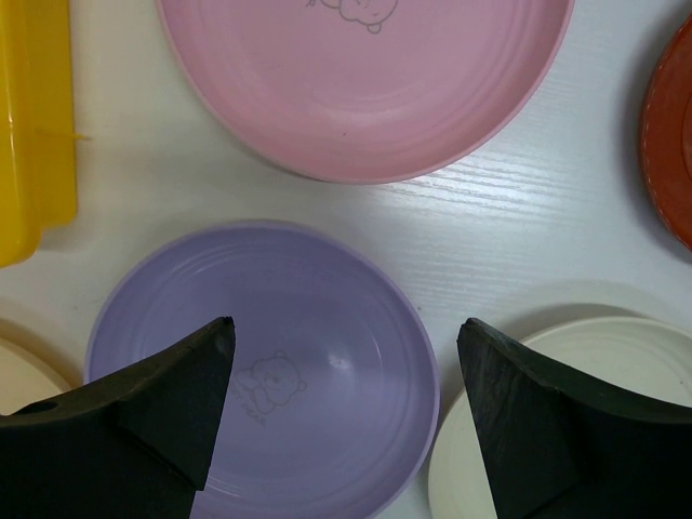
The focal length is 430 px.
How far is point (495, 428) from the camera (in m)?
0.113
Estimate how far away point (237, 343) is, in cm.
25.2
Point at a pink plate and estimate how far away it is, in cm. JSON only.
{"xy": [347, 91], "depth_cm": 22.7}
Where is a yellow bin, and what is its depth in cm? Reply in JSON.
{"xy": [37, 132], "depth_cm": 19.2}
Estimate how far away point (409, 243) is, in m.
0.245
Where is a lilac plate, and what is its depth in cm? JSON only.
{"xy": [330, 418], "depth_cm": 26.3}
